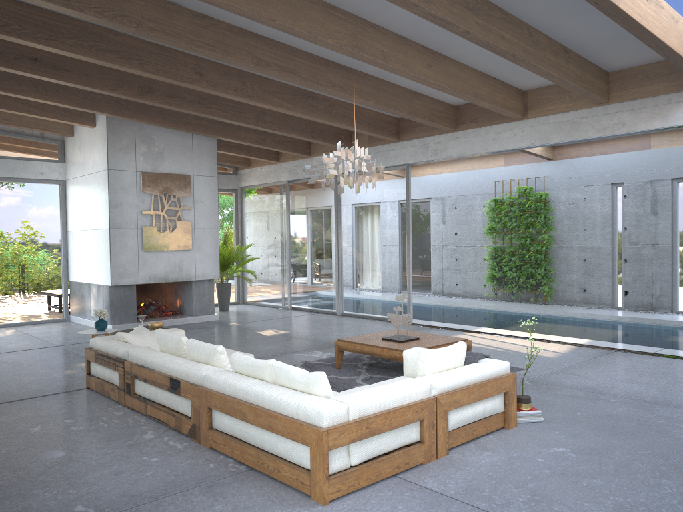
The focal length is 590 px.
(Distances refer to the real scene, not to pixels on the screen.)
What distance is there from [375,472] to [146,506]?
4.33 feet

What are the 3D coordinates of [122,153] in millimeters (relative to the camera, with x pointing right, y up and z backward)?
(-3640, 1701, -9827)

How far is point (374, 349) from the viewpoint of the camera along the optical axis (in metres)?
6.20

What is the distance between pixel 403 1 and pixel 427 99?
3.87m

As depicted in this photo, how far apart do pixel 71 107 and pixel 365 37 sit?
4.95 m

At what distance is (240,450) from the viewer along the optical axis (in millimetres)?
3893

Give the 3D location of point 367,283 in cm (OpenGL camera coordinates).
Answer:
(47, -51, -1094)

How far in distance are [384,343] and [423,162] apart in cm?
431

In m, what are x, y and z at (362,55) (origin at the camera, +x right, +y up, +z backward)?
(0.22, 2.09, -6.16)

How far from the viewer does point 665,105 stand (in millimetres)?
6954

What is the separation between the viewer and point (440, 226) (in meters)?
14.8

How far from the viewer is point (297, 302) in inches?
492

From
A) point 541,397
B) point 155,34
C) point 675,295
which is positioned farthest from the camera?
point 675,295

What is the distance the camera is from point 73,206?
36.0 ft

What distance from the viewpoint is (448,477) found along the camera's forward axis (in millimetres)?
3630

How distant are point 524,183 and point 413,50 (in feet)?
23.5

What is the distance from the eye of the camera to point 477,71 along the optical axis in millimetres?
7531

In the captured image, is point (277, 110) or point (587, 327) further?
point (587, 327)

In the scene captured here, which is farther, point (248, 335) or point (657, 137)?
point (657, 137)

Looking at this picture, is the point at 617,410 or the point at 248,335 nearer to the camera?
the point at 617,410

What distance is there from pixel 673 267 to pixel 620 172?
2062 millimetres

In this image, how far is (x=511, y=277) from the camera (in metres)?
13.0

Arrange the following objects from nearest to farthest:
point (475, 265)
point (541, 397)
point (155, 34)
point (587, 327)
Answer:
1. point (541, 397)
2. point (155, 34)
3. point (587, 327)
4. point (475, 265)
